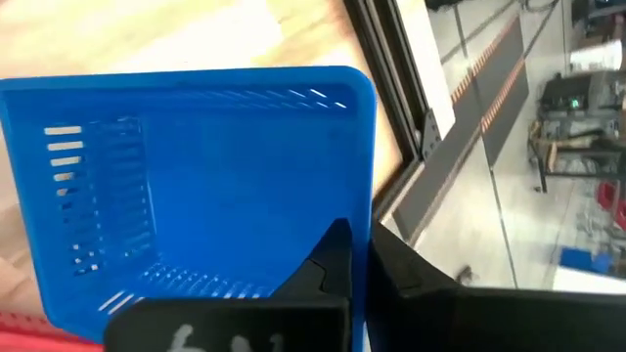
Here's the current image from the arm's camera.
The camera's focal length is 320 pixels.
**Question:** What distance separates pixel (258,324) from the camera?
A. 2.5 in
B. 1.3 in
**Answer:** B

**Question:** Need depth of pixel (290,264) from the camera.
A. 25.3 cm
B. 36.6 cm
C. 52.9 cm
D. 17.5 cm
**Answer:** D

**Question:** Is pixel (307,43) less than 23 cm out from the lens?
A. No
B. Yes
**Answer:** A

